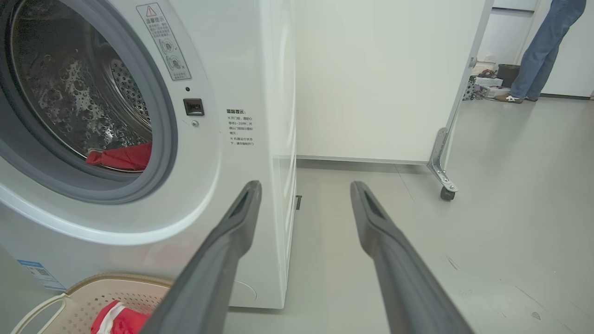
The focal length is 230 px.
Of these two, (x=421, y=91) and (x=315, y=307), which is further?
(x=421, y=91)

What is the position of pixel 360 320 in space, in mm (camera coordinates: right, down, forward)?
(136, 332, 480)

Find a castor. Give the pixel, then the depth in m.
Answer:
(448, 193), 0.818 m

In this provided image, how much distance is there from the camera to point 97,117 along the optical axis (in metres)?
0.504

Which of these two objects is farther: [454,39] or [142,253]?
[454,39]

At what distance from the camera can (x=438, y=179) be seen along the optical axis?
87.1 cm

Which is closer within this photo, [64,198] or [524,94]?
[64,198]

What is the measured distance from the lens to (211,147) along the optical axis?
0.295 meters

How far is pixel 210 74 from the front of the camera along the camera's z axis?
0.235 m

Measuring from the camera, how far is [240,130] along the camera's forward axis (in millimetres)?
266

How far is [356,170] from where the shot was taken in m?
1.002

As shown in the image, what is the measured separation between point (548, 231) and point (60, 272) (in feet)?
4.346

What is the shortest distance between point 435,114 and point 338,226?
0.550 metres

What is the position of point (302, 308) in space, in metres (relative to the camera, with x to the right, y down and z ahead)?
(0.014, 0.318, 0.502)

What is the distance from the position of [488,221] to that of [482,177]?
12.02 inches

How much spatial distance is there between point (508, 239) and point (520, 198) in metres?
0.290

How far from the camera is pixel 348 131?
35.39 inches

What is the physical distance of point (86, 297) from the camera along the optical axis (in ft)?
1.317
